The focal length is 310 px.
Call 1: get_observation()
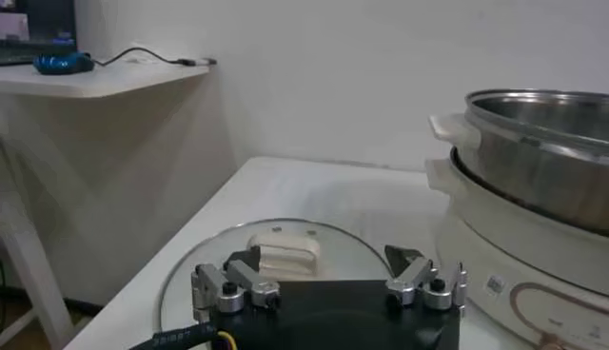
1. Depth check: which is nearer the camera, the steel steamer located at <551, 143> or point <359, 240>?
the steel steamer located at <551, 143>
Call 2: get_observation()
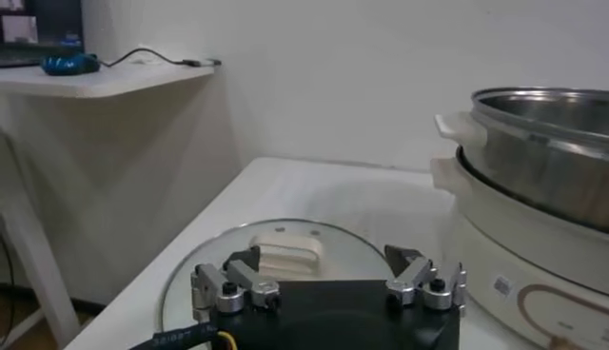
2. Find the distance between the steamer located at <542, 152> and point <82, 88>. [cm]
around 53.6 cm
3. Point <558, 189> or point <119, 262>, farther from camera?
point <119, 262>
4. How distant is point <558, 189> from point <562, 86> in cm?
around 47.1 cm
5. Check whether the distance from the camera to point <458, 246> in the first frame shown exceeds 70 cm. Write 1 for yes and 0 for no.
0
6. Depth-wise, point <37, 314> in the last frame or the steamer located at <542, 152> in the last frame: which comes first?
the steamer located at <542, 152> in the last frame
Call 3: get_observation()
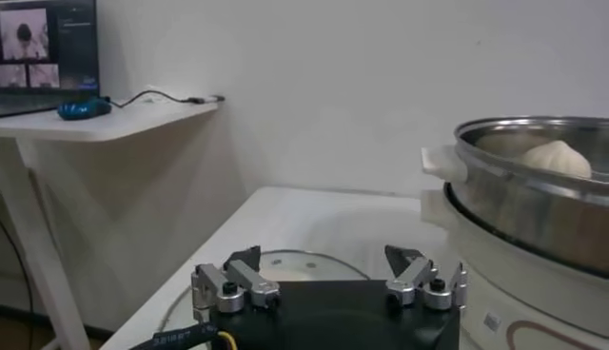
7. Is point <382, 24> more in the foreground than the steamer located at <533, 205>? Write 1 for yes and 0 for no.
0
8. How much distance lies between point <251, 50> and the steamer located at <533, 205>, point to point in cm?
around 62.4 cm
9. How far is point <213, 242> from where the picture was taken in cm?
around 55.7 cm
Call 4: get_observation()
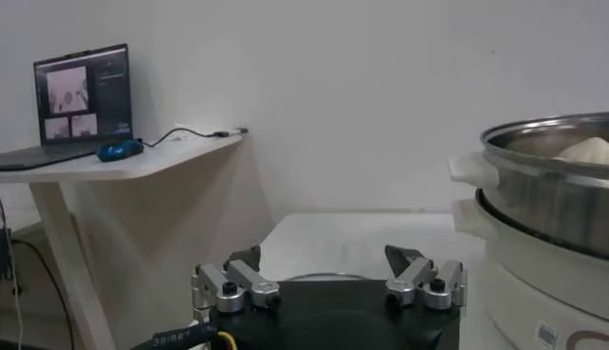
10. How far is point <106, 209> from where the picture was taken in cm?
around 101.7 cm
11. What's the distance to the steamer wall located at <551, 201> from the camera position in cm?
around 25.5 cm
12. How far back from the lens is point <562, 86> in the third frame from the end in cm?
around 58.3 cm
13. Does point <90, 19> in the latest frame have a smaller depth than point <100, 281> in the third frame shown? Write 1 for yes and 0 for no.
1
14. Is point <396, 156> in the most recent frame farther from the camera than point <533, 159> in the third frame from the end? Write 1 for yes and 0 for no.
1
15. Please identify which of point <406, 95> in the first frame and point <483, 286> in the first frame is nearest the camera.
point <483, 286> in the first frame
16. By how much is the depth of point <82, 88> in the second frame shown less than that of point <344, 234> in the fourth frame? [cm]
22.7 cm
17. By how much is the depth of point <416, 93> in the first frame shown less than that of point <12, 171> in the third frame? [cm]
14.1 cm
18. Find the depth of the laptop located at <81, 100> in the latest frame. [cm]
around 86.8 cm
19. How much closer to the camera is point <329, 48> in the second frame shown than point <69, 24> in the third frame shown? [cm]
10.6 cm
